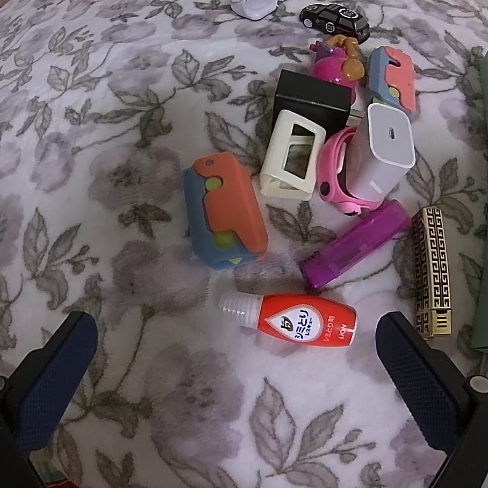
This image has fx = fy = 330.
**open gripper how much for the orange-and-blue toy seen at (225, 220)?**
1.7 inches.

